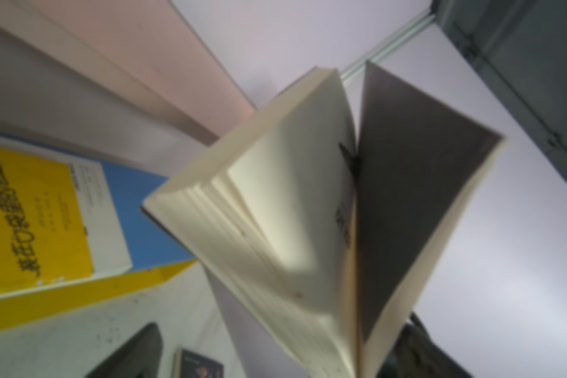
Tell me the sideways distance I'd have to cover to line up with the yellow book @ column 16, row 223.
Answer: 26.2 cm left
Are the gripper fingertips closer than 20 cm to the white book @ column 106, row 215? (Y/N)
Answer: N
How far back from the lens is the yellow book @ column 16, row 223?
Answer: about 23.3 cm
